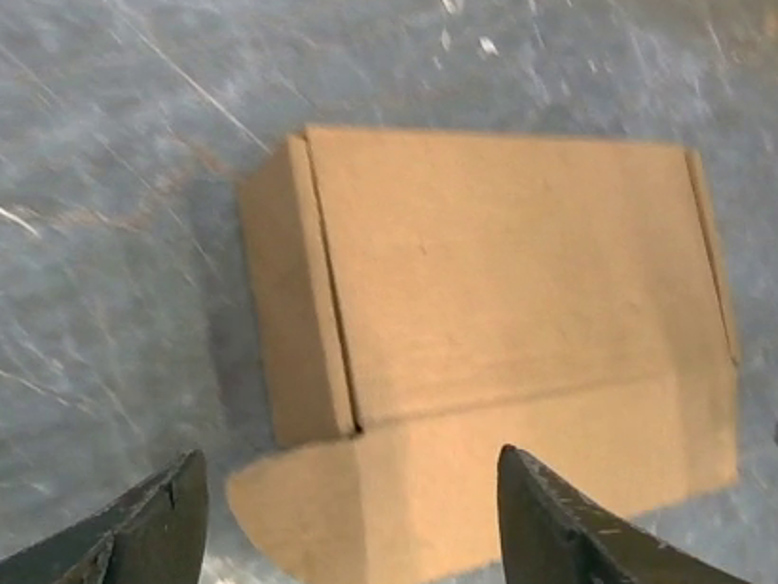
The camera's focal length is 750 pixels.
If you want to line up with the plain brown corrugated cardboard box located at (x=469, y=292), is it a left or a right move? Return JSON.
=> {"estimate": "right"}
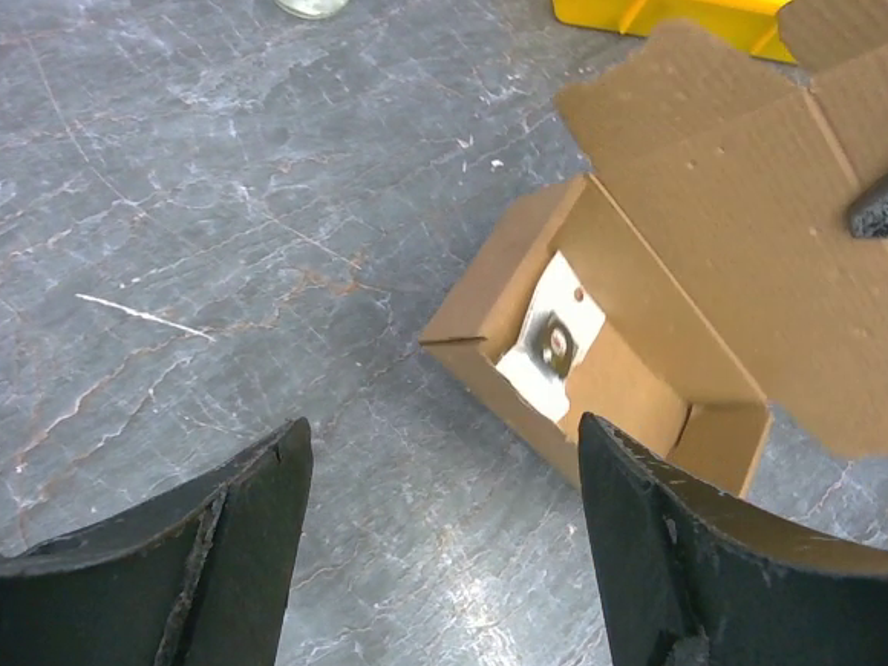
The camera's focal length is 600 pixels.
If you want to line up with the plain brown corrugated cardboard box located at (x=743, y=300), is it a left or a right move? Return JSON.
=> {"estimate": "right"}
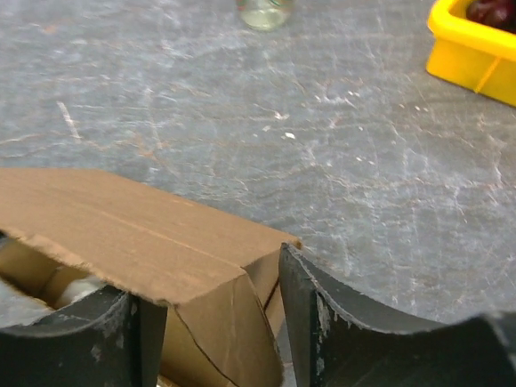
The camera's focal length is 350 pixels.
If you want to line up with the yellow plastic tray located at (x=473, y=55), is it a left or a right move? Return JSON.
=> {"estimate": "right"}
